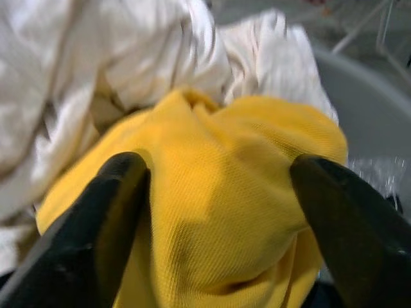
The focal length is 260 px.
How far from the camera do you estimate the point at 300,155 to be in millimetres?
105

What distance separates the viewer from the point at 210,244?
0.076 metres

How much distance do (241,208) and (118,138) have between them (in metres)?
0.082

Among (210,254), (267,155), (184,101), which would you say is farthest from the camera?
(184,101)

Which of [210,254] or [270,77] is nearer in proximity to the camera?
[210,254]

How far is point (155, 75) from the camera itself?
17.3 cm

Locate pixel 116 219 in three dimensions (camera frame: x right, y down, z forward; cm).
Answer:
(-2.3, 1.7, 6.7)

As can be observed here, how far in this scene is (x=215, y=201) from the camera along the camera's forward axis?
78 mm

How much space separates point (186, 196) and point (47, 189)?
0.111 meters

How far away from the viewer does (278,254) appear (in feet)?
0.307

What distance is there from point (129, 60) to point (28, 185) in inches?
3.66

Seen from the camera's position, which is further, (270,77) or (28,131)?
(270,77)

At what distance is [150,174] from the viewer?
91mm

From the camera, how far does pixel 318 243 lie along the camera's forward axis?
0.081 m

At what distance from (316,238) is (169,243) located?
1.80 inches

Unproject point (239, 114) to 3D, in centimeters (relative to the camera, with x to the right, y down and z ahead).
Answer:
(1.4, -1.9, 12.3)

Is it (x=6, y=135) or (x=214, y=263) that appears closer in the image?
(x=214, y=263)

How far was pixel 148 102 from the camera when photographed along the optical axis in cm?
18.4

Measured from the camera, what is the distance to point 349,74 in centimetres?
24.9

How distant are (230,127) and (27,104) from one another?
0.369ft

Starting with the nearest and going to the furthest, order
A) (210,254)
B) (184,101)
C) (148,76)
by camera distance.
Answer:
(210,254)
(184,101)
(148,76)

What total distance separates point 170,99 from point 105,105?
6.6 cm

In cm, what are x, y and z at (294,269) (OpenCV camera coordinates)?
(3.7, 5.0, 11.3)
